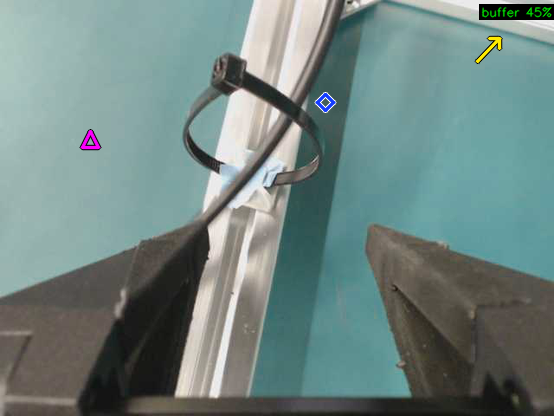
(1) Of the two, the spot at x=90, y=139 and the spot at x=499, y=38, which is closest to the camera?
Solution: the spot at x=90, y=139
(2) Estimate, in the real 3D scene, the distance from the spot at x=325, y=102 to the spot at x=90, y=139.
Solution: approx. 0.101 m
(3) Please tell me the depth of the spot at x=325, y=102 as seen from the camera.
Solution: approx. 0.248 m
